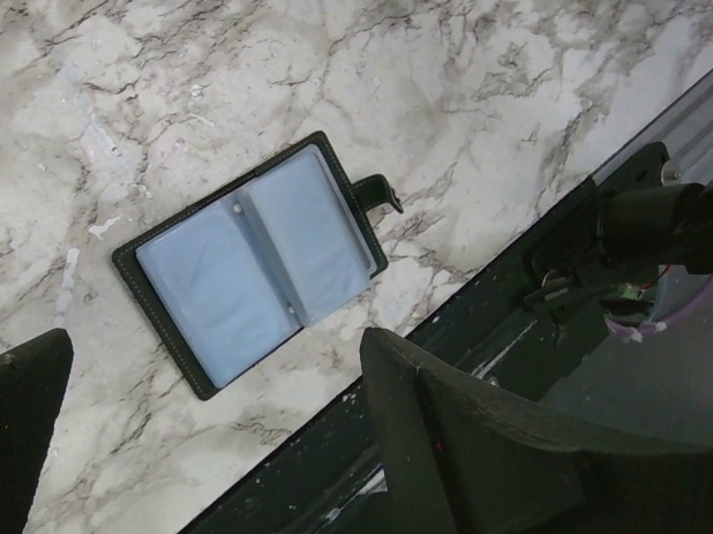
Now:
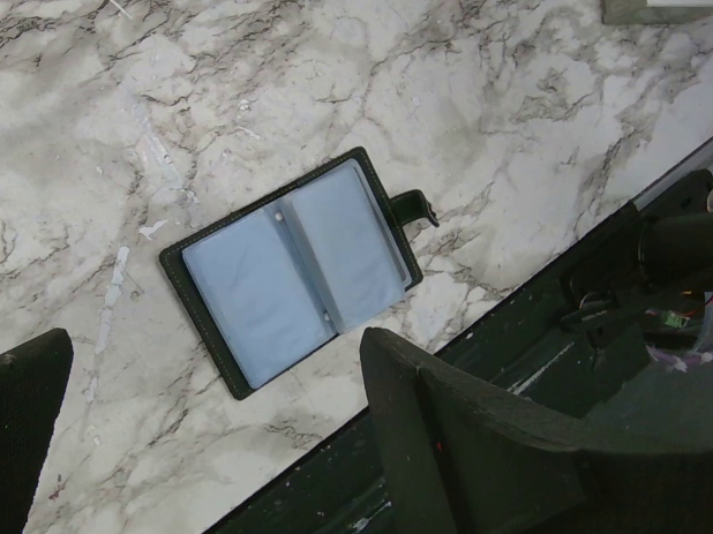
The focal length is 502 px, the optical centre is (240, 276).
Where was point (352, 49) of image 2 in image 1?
[308, 27]
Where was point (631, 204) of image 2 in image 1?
[590, 179]
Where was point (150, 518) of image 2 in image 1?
[117, 527]
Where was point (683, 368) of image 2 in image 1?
[639, 338]
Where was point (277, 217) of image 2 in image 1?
[236, 209]
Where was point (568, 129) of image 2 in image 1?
[528, 106]
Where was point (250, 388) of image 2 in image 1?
[215, 387]
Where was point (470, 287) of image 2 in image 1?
[435, 271]
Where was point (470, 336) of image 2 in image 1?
[436, 319]
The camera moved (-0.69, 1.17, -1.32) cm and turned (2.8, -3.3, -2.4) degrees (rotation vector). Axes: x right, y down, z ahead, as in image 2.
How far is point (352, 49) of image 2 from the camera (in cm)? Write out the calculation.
Same point in image 1: (308, 27)
Lens distortion: small
Without the rotation = (308, 27) rotated by (-2.8, 3.3, 2.4) degrees = (346, 58)
Disparity in y = 58 − 49 = 9 px, too small to triangulate
Depth ≈ 33.7 cm
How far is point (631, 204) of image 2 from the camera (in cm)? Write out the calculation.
Same point in image 1: (590, 179)
Lens distortion: small
Without the rotation = (590, 179) rotated by (-2.8, 3.3, 2.4) degrees = (635, 216)
Disparity in y = 216 − 204 = 12 px
Pixels from centre = 216 − 276 = -60 px
Depth = (focal length × move down − pixels from centre × move ahead) ÷ disparity = (502 × 1.17 − (-60) × (-1.32)) ÷ 12 = (587.34 − 79.2) ÷ 12 = 508.14 ÷ 12 = 42.3 cm
